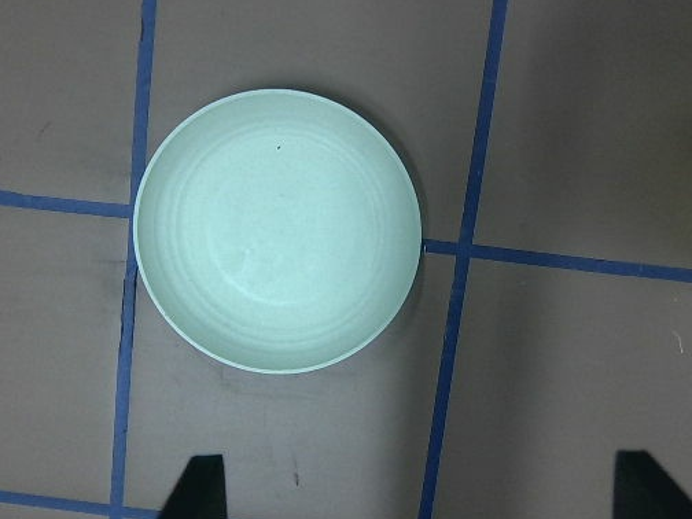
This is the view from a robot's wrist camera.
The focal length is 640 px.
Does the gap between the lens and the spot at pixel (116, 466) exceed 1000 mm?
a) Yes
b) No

b

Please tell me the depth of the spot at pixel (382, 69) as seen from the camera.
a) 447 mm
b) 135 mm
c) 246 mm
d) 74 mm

a

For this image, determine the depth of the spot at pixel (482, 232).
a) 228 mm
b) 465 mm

b

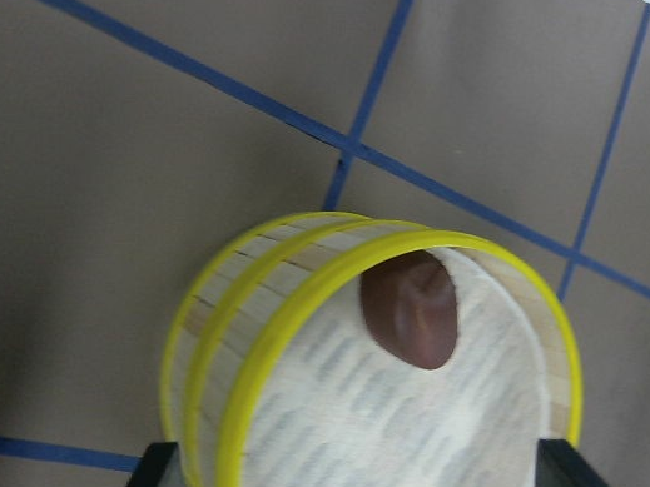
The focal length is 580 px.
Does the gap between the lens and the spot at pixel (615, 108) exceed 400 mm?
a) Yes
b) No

a

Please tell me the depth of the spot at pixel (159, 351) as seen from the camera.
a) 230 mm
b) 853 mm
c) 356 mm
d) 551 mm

c

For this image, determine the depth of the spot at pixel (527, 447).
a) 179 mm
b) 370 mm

b

